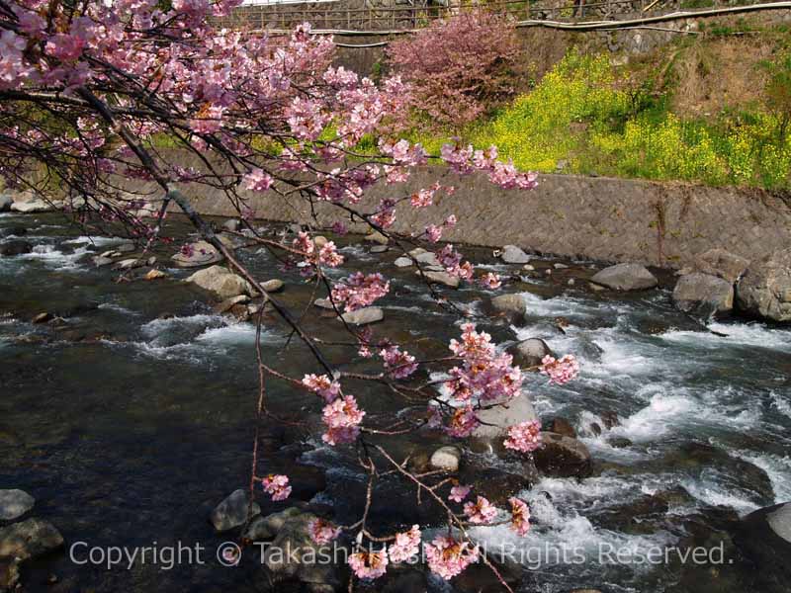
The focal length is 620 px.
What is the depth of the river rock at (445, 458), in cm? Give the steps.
Opposite edges: (429, 459), (460, 458)
Physical span: about 30.1 cm
Span in the image = sqrt((460 - 429)^2 + (459 - 458)^2) = 31 px
Depth = focal length * physical span / span in the image = 620 * 30.1 / 31 = 602.0 cm
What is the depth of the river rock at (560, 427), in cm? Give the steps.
Opposite edges: (542, 425), (576, 431)
Physical span: about 37.7 cm
Span in the image = sqrt((576 - 542)^2 + (431 - 425)^2) = 35 px
Depth = focal length * physical span / span in the image = 620 * 37.7 / 35 = 667.8 cm
